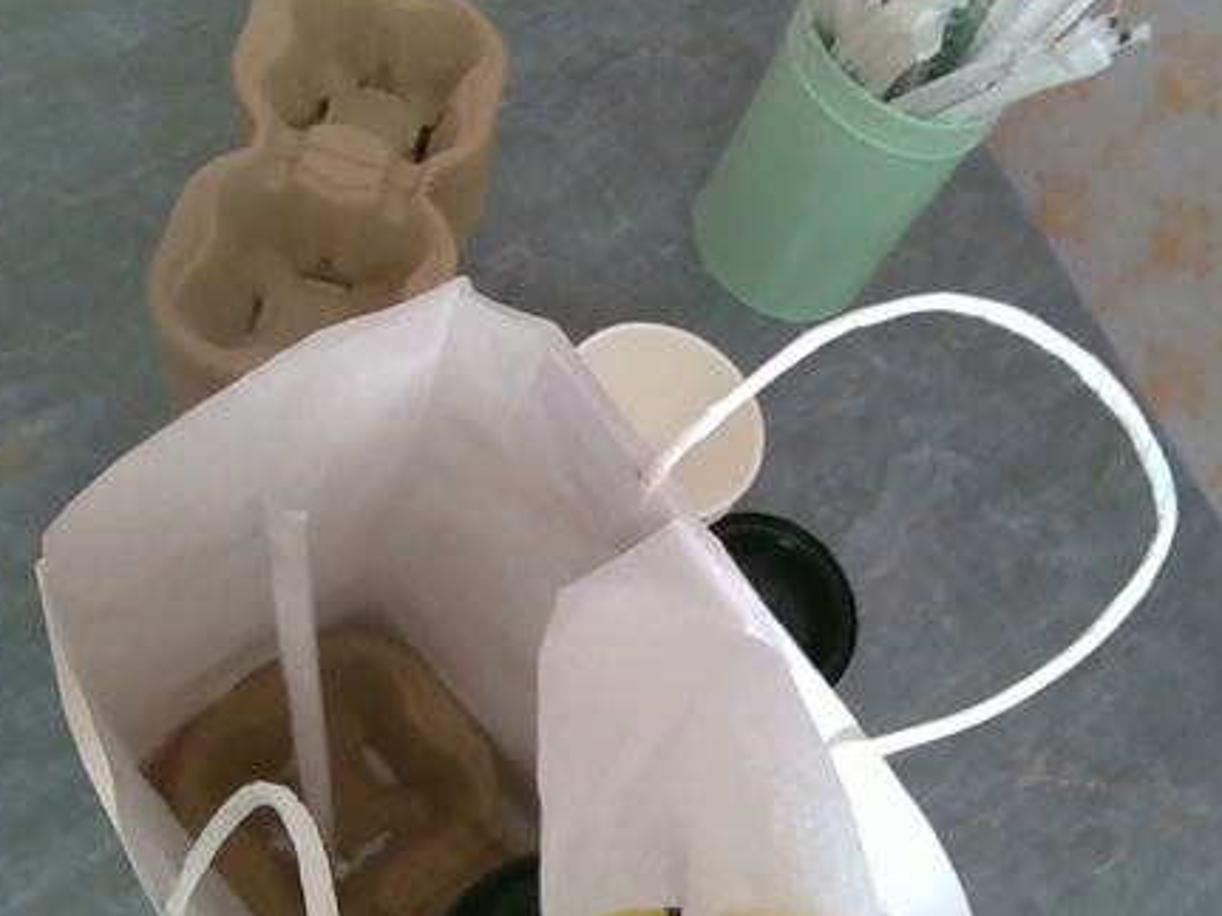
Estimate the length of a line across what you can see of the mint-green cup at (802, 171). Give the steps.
Actual size: about 9.6 cm
Edge pixels: (738, 131), (901, 234)
Apparent size = sqrt((901 - 738)^2 + (234 - 131)^2) = 193 px
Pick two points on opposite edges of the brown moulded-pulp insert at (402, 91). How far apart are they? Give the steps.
Actual size: about 10.9 cm
Edge pixels: (247, 19), (493, 134)
Apparent size = sqrt((493 - 247)^2 + (134 - 19)^2) = 272 px
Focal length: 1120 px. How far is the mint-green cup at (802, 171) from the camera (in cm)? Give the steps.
Depth = focal length * actual size / apparent size = 1120 * 9.6 / 193 = 55.7 cm
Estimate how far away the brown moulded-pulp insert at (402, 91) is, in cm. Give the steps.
Depth = focal length * actual size / apparent size = 1120 * 10.9 / 272 = 44.9 cm
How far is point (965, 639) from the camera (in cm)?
58.0
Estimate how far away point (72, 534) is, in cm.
22.5
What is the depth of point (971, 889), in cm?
52.9
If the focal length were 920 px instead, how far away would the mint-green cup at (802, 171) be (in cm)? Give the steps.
Depth = focal length * actual size / apparent size = 920 * 9.6 / 193 = 45.8 cm
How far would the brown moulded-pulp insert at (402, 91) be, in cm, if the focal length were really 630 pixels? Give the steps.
Depth = focal length * actual size / apparent size = 630 * 10.9 / 272 = 25.2 cm
